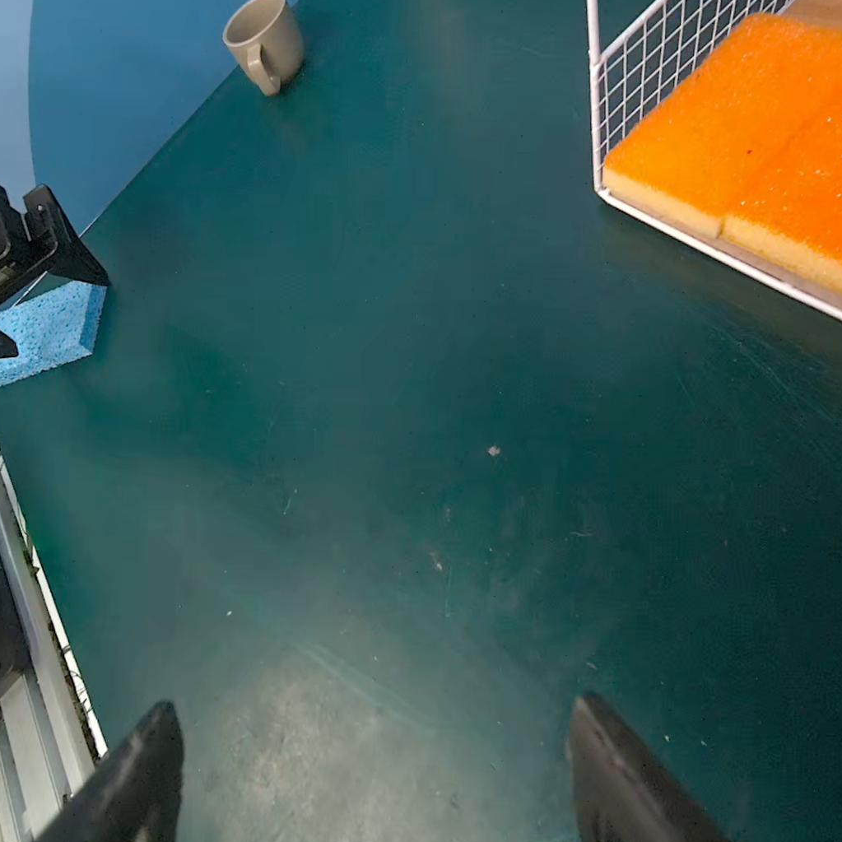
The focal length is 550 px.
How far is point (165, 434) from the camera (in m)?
0.400
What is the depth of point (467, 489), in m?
0.290
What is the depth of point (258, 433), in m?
0.365
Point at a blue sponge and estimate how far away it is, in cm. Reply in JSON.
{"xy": [54, 322], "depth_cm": 49.8}
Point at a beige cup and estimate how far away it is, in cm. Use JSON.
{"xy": [262, 37], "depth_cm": 48.8}
